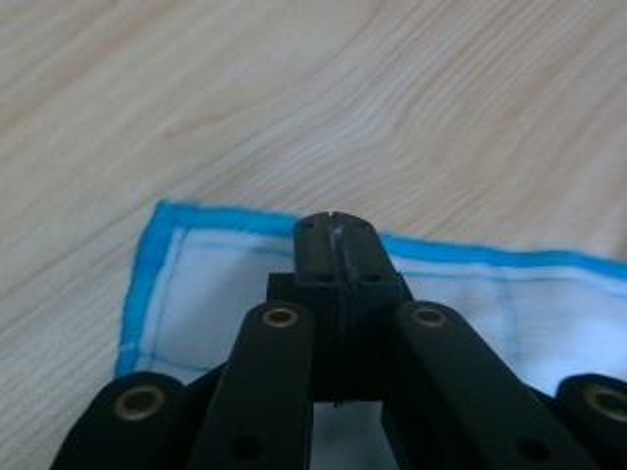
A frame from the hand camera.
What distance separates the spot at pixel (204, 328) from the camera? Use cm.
11.4 cm
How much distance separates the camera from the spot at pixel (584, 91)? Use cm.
14.1 cm
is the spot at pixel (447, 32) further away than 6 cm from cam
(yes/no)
Yes
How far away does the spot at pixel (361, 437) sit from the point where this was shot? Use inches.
3.6 in
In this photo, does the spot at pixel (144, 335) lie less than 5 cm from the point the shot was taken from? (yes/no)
No
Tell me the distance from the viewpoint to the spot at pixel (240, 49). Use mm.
142 mm
